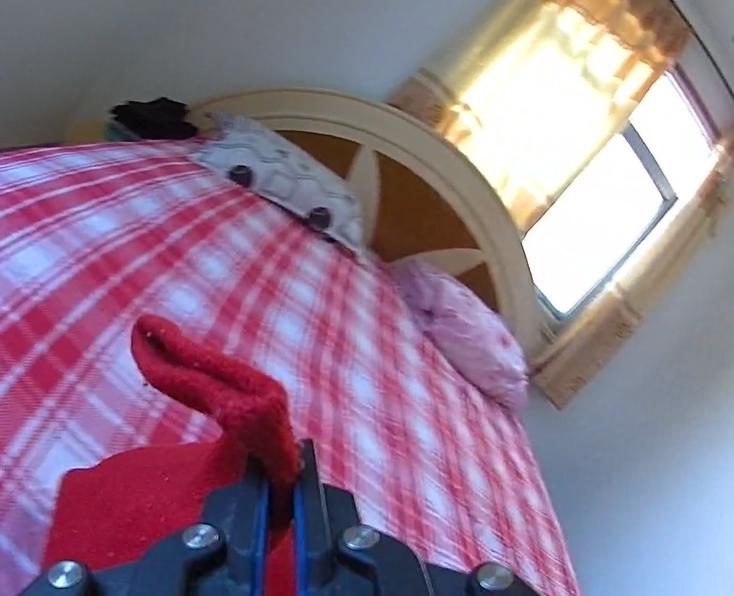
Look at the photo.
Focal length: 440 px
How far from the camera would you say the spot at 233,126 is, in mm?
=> 1256mm
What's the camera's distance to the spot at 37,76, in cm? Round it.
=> 93cm
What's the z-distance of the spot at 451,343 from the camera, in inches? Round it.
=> 56in
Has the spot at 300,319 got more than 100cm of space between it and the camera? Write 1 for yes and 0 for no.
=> 0
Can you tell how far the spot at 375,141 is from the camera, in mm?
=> 1548mm
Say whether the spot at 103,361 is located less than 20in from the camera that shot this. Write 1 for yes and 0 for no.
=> 1
